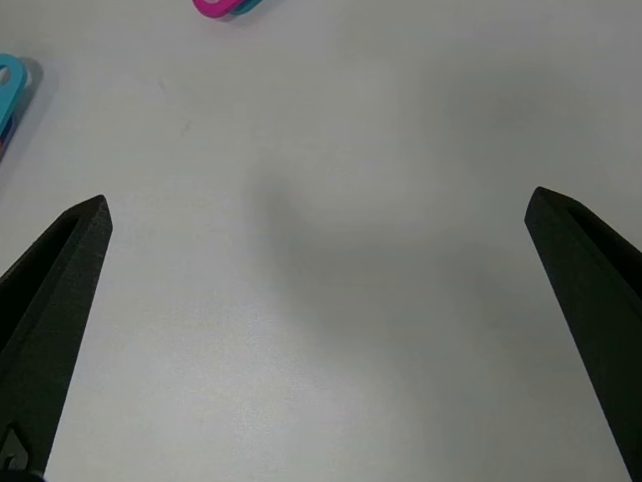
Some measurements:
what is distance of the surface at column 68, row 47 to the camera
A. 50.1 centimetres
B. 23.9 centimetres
B. 23.9 centimetres
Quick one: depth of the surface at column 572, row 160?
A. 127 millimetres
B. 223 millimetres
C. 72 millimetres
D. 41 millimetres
B. 223 millimetres
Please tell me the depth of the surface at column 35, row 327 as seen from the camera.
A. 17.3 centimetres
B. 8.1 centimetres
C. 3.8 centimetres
B. 8.1 centimetres
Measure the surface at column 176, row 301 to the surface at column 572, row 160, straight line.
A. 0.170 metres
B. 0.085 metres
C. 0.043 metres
A. 0.170 metres
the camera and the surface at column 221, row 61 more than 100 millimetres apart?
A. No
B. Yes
B. Yes
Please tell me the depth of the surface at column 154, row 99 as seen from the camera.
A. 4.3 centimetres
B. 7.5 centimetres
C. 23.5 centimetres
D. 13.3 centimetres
C. 23.5 centimetres
